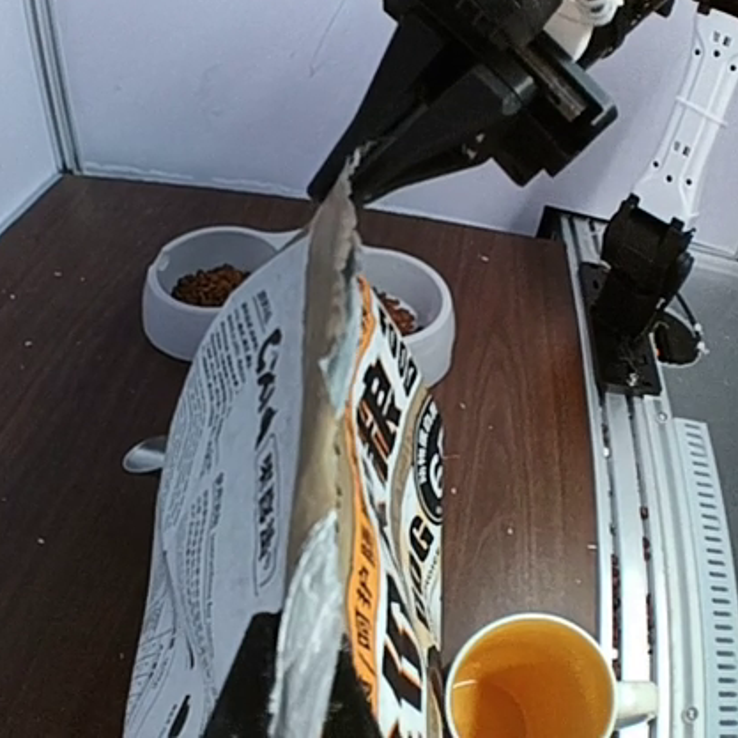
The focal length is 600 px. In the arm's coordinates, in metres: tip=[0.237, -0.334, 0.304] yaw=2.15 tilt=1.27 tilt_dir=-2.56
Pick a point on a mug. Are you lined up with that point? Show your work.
Mug: pixel (531, 676)
Spot straight below the gripper: (292, 640)
Offset right in the image: about 0.136 m
Offset up in the image: about 0.049 m, after correcting for the viewing angle (in raw pixels, the point is below the landing spot)
Image right, in the arm's axes = (cos(yaw), sin(yaw)) = (cos(2.15), sin(2.15)) = (-0.547, 0.837)
Image up, in the arm's axes = (-sin(yaw), cos(yaw)) = (-0.837, -0.547)
Move = offset right * image right + offset up * image up = 0.136 * (-0.547, 0.837) + 0.049 * (-0.837, -0.547) = (-0.115, 0.087) m
Goal = tip + move = (0.237, -0.334) + (-0.115, 0.087) = (0.122, -0.247) m
Length of the move = sqrt((-0.115)^2 + 0.087^2) = 0.144 m
Lined up (within 0.02 m)? 0.144 >= 0.02, so no
